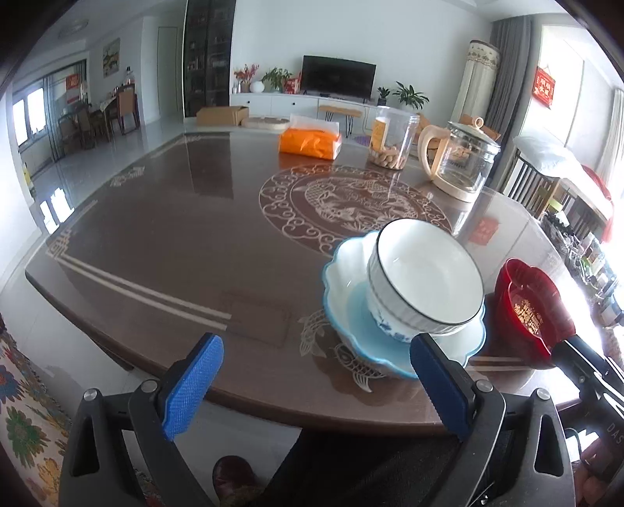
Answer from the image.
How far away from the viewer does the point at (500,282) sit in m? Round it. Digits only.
0.26
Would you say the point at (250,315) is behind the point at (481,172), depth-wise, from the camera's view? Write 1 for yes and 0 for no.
0
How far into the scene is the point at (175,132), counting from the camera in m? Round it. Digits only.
2.39
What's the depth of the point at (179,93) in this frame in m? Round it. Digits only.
2.80
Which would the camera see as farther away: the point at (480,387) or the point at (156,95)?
point at (156,95)
